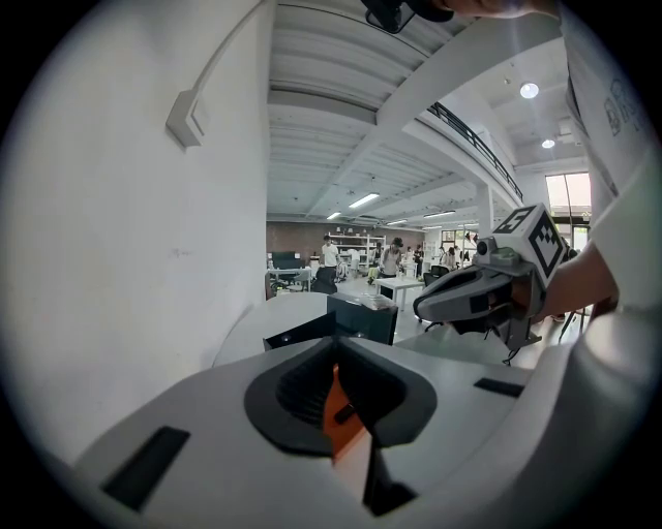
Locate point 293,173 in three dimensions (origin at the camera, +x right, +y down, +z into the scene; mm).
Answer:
(-737, -1749, 2740)

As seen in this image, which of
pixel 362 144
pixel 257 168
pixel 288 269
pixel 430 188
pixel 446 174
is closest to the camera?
pixel 257 168

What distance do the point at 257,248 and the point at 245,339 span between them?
3.217ft

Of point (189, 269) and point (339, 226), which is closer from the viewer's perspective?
point (189, 269)

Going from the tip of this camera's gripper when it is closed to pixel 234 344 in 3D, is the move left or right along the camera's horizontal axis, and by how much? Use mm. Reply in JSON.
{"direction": "left", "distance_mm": 369}

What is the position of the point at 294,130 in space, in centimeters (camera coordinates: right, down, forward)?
(-45.8, -164.4, 156.5)

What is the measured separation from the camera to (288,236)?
466.2 cm

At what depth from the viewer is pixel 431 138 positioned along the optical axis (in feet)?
4.47

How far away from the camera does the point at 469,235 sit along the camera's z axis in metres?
2.81

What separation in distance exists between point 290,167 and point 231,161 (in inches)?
95.99

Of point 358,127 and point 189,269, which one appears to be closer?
point 189,269

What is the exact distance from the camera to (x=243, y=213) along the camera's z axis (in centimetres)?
81.2

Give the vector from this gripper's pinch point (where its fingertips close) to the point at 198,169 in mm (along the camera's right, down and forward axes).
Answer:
(-334, -282, 168)

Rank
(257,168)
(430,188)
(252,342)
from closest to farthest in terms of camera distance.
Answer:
(252,342) < (257,168) < (430,188)

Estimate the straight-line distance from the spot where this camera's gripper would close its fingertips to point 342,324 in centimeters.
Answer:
44.1

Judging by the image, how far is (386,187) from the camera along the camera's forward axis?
3.38 metres

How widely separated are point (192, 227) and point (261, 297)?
130.8cm

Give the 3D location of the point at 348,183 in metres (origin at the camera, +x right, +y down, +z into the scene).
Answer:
(0.372, -1.775, 3.240)

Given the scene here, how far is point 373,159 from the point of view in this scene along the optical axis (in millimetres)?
2229

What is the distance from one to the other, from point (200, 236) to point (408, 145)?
6.978 feet

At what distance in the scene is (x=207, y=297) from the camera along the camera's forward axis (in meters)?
0.37

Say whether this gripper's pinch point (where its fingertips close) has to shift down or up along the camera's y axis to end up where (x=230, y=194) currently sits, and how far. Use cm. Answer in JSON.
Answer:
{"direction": "up", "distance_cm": 33.7}

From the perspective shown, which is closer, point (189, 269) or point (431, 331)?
point (189, 269)

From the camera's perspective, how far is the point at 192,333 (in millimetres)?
269

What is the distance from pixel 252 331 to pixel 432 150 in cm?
244.8

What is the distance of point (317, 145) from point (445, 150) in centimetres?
171.2

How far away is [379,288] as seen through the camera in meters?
2.84
